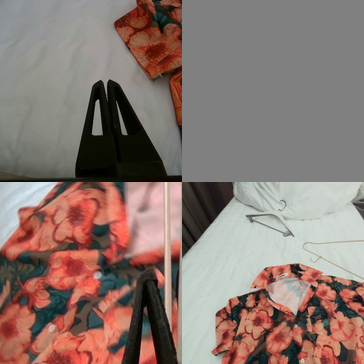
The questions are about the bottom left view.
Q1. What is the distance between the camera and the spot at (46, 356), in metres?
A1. That's 0.402 m.

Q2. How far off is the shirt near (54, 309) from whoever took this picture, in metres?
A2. That's 0.463 m.

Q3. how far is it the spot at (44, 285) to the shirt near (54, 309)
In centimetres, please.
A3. ~4.5 cm

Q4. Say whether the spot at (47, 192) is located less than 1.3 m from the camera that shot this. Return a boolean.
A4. true

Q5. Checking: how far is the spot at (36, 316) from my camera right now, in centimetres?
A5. Somewhere near 47.5 cm.

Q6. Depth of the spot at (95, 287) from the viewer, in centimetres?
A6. Estimated at 41.9 cm.

